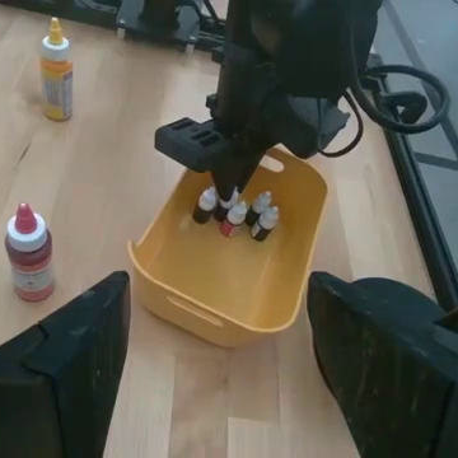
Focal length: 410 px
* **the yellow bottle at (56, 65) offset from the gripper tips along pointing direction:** 15.0 inches.
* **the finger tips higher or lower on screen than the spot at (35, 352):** Higher.
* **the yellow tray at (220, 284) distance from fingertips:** 12.1 inches.
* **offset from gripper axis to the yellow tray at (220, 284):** Right: 1.5 inches, down: 5.6 inches.
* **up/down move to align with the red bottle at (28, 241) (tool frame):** Down: 2.3 inches.
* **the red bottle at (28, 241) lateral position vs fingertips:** Left: 4.5 inches.
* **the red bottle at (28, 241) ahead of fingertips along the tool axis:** 6.9 inches.
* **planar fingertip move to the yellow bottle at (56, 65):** Left: 5.4 inches, up: 2.5 inches.
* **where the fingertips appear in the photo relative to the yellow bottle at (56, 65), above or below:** Below.
